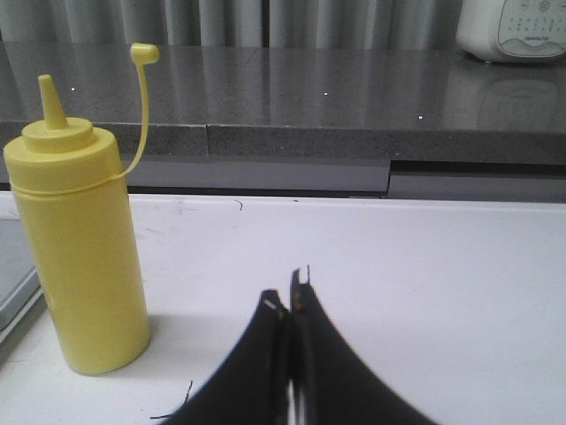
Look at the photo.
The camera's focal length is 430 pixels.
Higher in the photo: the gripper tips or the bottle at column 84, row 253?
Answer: the bottle at column 84, row 253
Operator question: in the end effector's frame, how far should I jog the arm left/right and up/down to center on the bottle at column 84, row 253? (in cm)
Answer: left by 12 centimeters, down by 5 centimeters
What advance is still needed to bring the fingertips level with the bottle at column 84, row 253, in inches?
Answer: approximately 5 inches
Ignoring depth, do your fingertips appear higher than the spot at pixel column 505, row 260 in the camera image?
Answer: no
